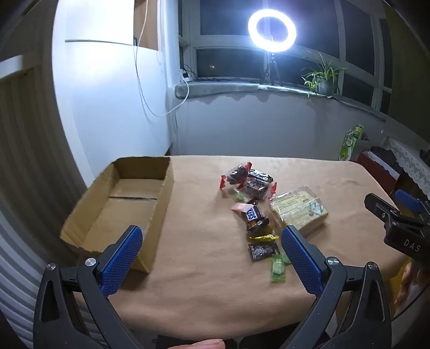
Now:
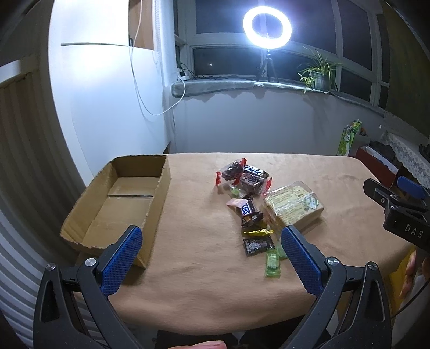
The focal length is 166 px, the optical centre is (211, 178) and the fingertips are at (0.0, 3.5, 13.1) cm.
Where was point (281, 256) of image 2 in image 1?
[286, 261]
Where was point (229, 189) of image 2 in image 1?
[234, 193]
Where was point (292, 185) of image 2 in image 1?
[297, 190]
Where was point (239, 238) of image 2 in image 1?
[244, 243]
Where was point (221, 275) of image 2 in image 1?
[225, 280]
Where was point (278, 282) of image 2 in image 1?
[283, 288]
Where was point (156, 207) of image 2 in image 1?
[160, 211]
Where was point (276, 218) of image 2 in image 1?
[281, 224]
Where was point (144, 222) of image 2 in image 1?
[148, 226]
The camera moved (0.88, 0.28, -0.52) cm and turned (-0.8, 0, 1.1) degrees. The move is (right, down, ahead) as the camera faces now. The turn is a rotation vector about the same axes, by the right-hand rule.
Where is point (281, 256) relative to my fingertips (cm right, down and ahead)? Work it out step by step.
In image 1: (286, 261)
Lens distortion: too large to triangulate
Estimated depth ≈ 22.7 cm
Right of the camera ≈ 11.2 cm
Down from the camera ≈ 12.4 cm
From the fingertips = (right, down, depth) - fingertips = (11.2, 12.4, 22.7) - (0.0, 3.5, 13.1) = (11.2, 8.9, 9.6) cm
Is that point where the fingertips would close? no
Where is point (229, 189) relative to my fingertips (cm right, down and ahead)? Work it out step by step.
In image 1: (234, 193)
Lens distortion: small
Corrected for the turn = (234, 193) rotated by (0.8, 0, -1.1) degrees = (234, 190)
Shift in x = 234 - 229 = 5 px, too small to triangulate
Estimated depth ≈ 35.8 cm
Right of the camera = (x - centre x) * depth / focal length = (229 - 211) * 35.8 / 166 = 3.9 cm
Down from the camera = (y - centre y) * depth / focal length = (189 - 178) * 35.8 / 166 = 2.4 cm
From the fingertips = (right, down, depth) - fingertips = (3.9, 2.4, 35.8) - (0.0, 3.5, 13.1) = (3.9, -1.1, 22.7) cm
Is that point where the fingertips would close? no
